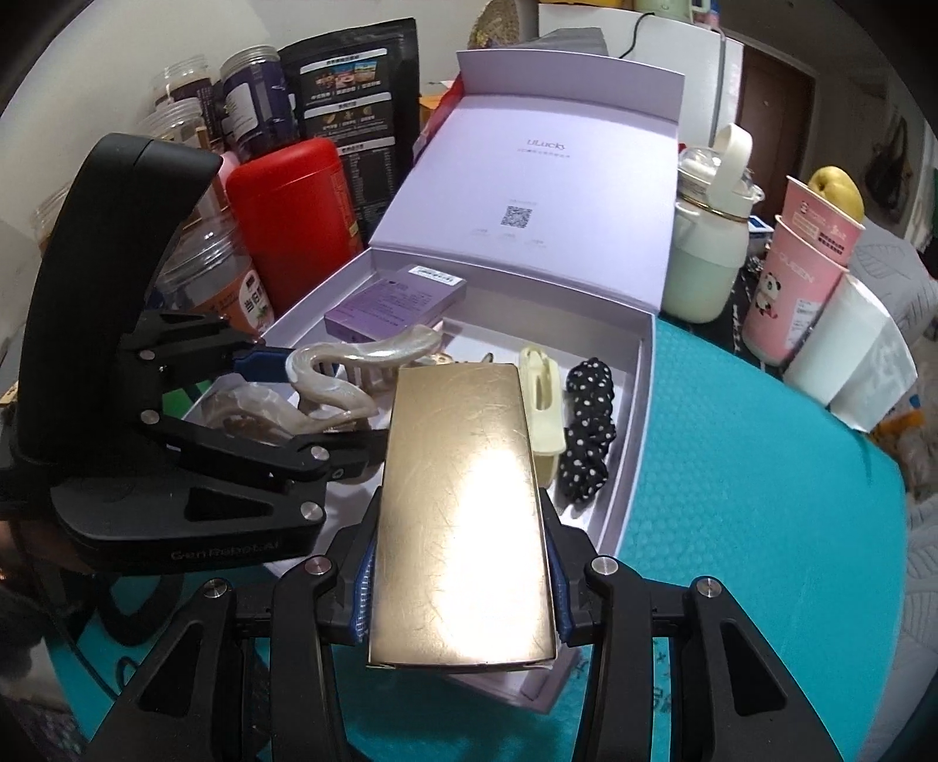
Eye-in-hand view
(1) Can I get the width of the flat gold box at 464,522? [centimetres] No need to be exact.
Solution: 4
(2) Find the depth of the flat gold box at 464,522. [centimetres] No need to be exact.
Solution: 9
